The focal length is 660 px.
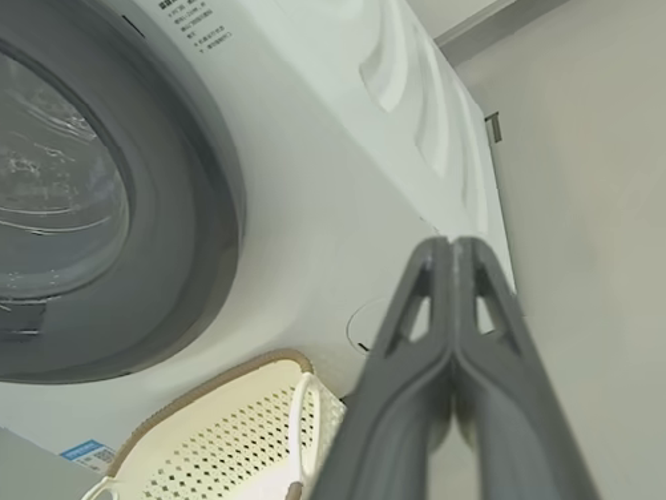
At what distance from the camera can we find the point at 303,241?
0.612 m

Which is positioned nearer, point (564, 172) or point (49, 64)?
point (49, 64)

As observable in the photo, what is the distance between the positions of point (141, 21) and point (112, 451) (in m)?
0.567

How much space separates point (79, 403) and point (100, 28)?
475 mm

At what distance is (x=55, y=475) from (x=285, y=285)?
750mm

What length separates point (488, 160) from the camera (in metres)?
0.926

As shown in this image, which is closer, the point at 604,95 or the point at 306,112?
the point at 306,112

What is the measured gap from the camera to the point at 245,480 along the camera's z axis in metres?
0.799

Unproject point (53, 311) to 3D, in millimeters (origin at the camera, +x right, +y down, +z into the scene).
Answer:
(-267, 60, 672)

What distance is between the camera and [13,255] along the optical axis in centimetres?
68.9

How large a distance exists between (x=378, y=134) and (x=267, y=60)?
125 mm

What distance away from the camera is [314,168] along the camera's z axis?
0.559m

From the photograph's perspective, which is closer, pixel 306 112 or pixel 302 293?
pixel 306 112

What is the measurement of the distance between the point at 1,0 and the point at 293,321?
0.369 metres

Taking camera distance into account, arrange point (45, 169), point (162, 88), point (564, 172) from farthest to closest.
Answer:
point (564, 172)
point (45, 169)
point (162, 88)

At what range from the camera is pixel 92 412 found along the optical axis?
0.795 metres

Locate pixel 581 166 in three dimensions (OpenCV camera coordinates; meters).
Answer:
(0.321, -0.109, 0.807)

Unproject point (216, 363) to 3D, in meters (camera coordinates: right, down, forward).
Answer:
(-0.124, 0.123, 0.726)

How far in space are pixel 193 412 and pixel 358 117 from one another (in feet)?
1.303

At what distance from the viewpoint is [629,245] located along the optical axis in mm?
672

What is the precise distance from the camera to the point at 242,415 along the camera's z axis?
2.471ft

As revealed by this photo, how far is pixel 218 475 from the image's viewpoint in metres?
0.800

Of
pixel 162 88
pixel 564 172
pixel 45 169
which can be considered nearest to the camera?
pixel 162 88
